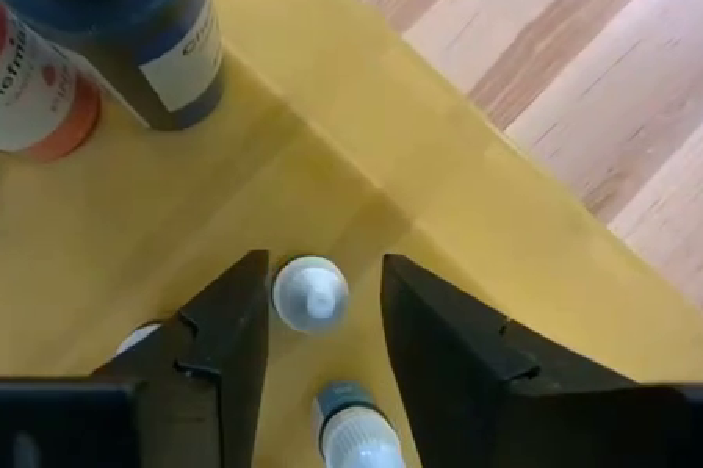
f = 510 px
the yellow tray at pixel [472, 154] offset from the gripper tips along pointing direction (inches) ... 2.2
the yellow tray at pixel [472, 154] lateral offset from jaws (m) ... right 0.047
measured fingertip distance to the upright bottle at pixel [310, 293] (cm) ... 1.0
